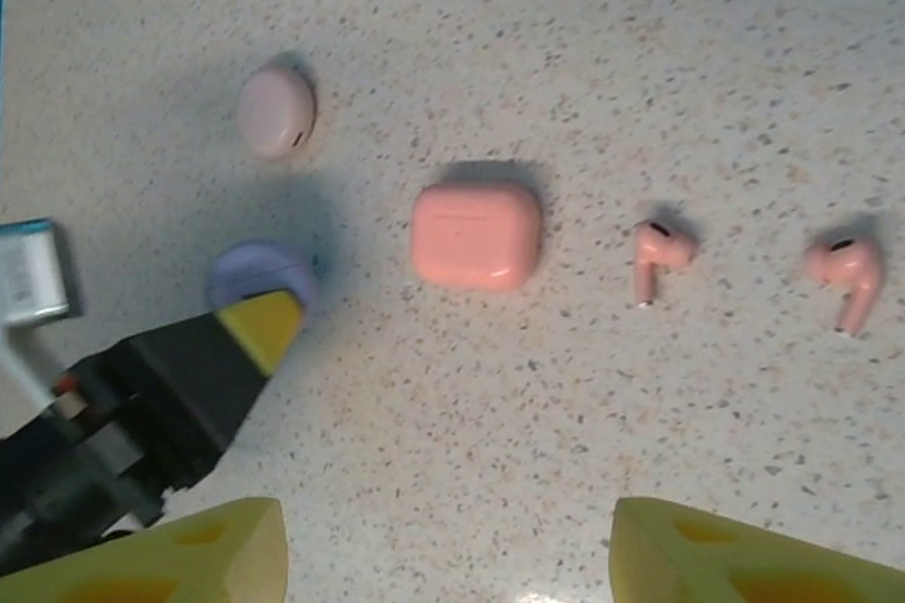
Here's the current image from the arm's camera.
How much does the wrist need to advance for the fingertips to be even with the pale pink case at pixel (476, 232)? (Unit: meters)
0.20 meters along the approach axis.

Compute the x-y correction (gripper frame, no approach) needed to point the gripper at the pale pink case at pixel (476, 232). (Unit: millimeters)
Go 14 millimeters to the right and 44 millimeters down.

